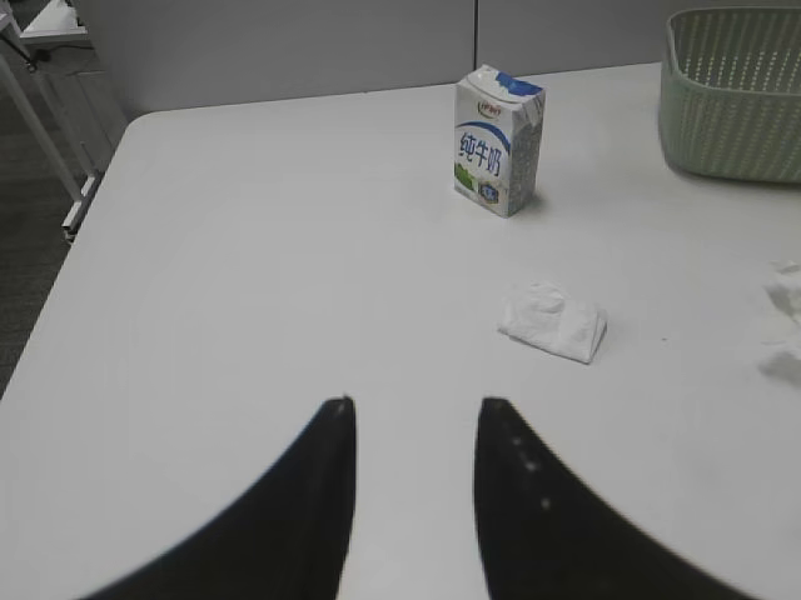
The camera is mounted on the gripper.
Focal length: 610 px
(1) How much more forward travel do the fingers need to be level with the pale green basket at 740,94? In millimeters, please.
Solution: 372 mm more.
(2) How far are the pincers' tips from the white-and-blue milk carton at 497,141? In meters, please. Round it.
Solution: 0.38 m in a straight line.
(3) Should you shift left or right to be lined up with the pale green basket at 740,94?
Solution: Hmm, right.
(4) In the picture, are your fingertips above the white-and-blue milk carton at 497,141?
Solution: No.
